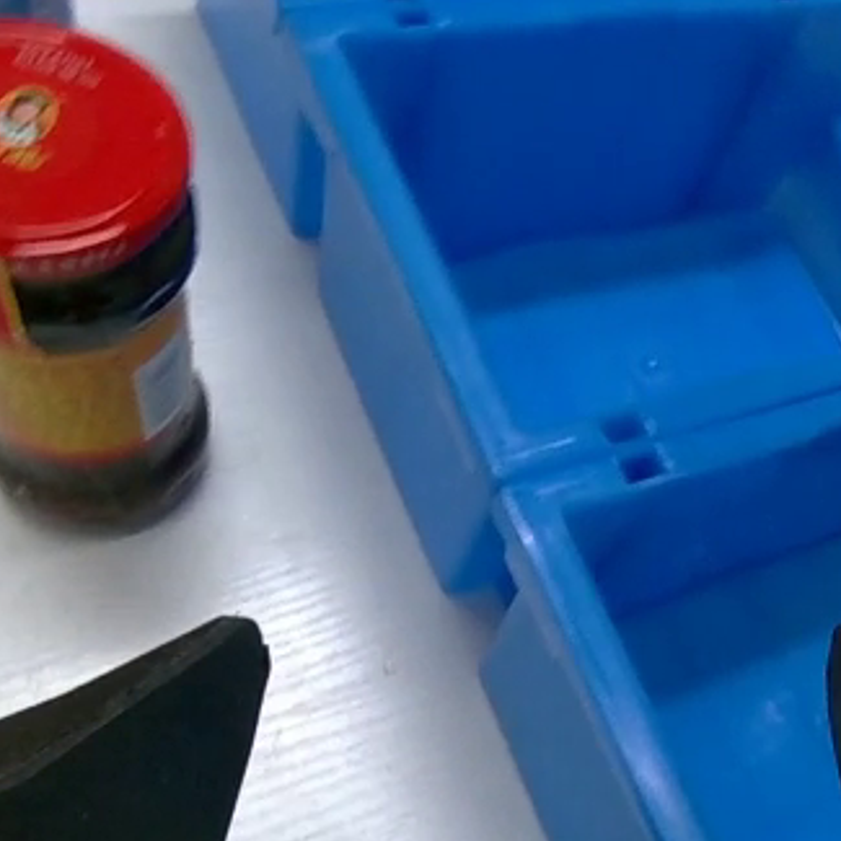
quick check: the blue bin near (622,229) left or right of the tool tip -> Right
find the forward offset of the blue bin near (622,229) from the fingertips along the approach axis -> ~11.1 in
